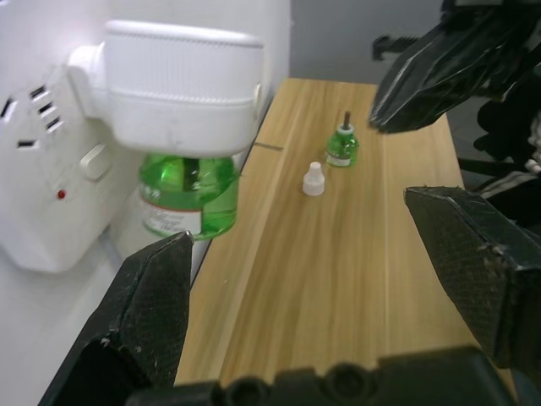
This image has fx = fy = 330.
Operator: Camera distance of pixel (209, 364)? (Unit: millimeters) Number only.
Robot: 263
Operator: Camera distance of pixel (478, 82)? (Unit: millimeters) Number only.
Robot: 139
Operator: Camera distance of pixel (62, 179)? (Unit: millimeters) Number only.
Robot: 140
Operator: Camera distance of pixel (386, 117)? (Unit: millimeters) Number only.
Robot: 125
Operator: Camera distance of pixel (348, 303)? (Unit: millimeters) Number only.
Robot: 316
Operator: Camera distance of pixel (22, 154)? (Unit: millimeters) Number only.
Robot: 118
